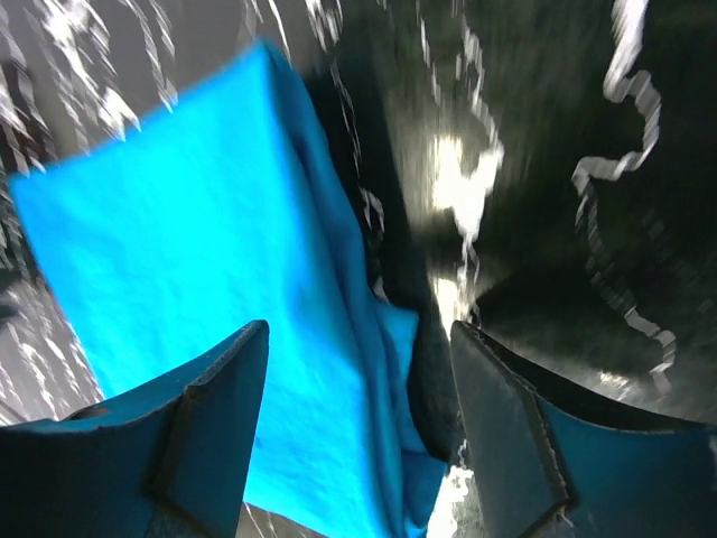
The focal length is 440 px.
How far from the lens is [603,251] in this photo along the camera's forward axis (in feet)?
0.399

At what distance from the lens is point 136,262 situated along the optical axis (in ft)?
0.705

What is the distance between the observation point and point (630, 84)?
0.344 ft

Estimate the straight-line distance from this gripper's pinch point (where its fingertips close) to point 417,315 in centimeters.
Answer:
2.6

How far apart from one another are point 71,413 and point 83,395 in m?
0.069

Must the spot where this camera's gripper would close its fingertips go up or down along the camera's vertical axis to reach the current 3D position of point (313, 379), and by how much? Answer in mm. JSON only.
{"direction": "down", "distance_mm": 19}

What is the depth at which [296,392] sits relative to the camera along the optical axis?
0.168m

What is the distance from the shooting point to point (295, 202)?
13.7cm

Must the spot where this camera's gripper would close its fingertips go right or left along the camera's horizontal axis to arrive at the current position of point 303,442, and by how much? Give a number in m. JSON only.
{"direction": "left", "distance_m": 0.022}

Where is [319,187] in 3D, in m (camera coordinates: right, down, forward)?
(-0.014, -0.028, 0.141)

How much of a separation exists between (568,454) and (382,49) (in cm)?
12.2

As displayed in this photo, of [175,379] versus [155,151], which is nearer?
[175,379]

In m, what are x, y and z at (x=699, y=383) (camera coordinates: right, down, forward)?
(0.093, 0.030, 0.120)

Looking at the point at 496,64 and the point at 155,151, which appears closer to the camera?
the point at 496,64

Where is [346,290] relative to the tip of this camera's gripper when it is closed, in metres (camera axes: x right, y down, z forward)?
(-0.004, -0.014, 0.001)

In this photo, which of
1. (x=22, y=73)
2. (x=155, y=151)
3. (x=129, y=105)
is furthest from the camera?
(x=22, y=73)

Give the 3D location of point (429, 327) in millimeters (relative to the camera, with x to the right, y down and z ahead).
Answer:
(25, 20, 164)

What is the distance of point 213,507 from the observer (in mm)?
94

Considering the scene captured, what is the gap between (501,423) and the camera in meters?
0.095

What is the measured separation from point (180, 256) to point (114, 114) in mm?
95

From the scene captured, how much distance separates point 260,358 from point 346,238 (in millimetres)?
48

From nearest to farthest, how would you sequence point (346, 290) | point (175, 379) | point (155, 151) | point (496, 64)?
1. point (175, 379)
2. point (496, 64)
3. point (346, 290)
4. point (155, 151)

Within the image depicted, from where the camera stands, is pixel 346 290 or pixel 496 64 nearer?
pixel 496 64

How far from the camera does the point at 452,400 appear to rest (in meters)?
0.170

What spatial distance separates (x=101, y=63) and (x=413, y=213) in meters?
0.181

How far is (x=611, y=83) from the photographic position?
0.107m

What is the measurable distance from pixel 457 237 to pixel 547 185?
3.2 centimetres
